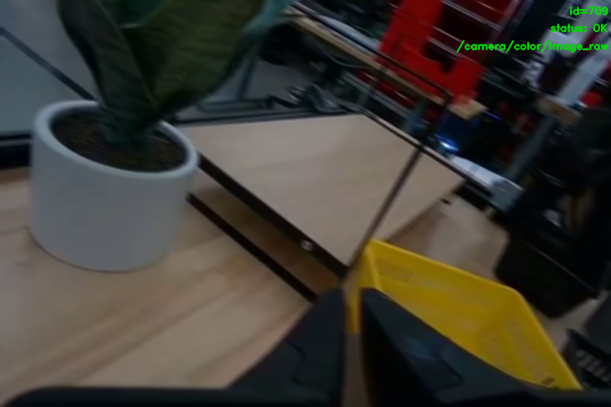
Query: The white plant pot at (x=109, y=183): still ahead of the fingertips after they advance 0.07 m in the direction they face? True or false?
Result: True.
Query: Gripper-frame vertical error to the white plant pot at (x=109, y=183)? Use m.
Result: Up by 0.004 m.
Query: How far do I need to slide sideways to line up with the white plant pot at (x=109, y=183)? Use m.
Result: Left by 0.127 m.
